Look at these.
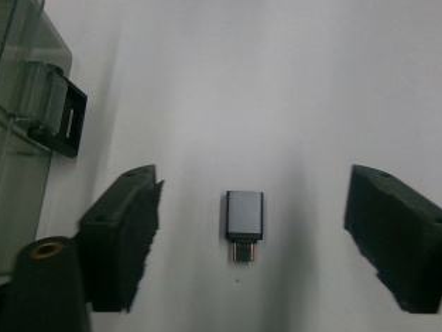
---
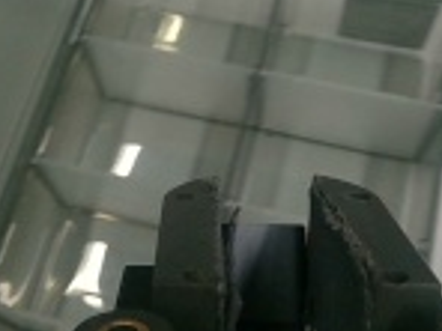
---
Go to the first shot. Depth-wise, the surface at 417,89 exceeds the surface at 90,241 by 8.0 centimetres.
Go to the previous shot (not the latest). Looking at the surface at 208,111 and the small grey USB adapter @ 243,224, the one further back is the surface at 208,111.
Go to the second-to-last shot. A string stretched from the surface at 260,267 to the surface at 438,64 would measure 13.2 centimetres.
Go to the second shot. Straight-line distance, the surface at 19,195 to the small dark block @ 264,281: 13.9 centimetres.
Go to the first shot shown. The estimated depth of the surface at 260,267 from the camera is 12.0 centimetres.
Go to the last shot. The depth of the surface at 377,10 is 24.9 centimetres.
